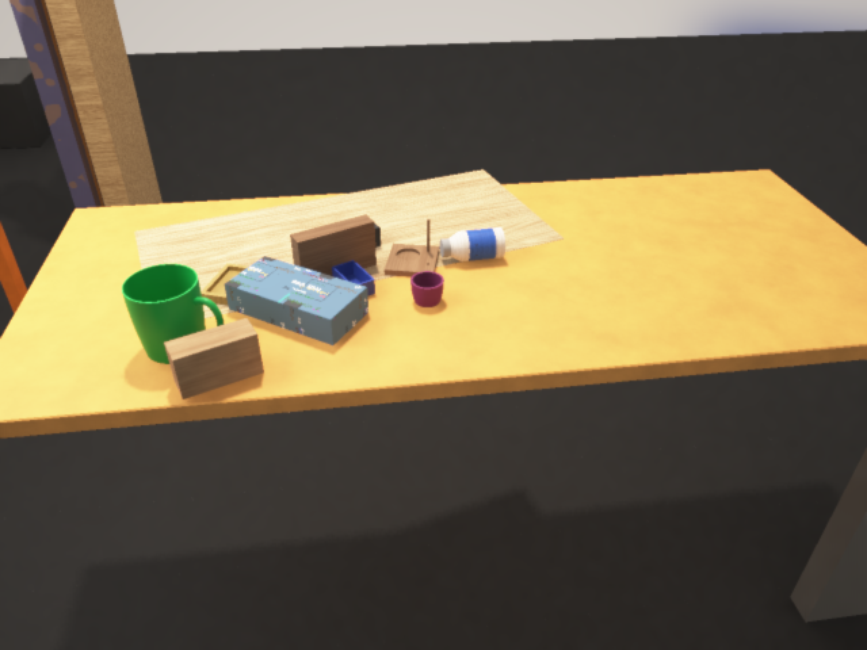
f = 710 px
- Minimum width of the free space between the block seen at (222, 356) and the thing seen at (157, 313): 13 millimetres
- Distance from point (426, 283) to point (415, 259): 86 millimetres
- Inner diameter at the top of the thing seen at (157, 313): 92 millimetres
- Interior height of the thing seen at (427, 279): 35 millimetres
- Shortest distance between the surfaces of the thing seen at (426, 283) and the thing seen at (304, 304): 68 millimetres
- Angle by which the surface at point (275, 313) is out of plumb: 0°
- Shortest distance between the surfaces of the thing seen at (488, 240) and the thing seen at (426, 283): 78 millimetres
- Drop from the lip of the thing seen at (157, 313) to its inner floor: 96 millimetres
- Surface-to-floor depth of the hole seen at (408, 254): 6 millimetres
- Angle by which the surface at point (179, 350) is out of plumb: 89°
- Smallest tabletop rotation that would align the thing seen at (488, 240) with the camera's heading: 78°
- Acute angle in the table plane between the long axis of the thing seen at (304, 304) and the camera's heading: 62°
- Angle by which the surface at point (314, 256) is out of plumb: 0°
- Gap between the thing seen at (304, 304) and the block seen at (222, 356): 69 millimetres
